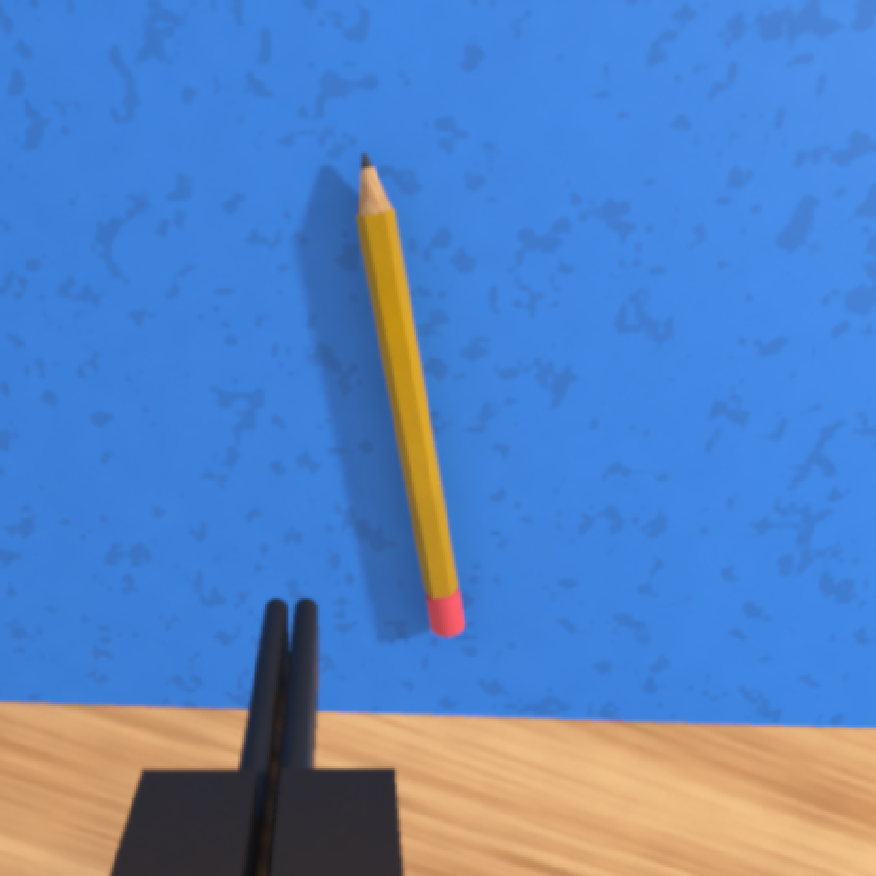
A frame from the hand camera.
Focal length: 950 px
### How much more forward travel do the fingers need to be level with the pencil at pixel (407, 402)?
6.8cm

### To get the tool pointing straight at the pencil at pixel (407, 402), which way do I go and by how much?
right by 2.4cm, up by 2.4cm

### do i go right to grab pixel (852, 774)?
yes

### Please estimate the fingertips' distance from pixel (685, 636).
13.4cm

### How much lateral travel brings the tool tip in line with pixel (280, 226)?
left by 0.5cm

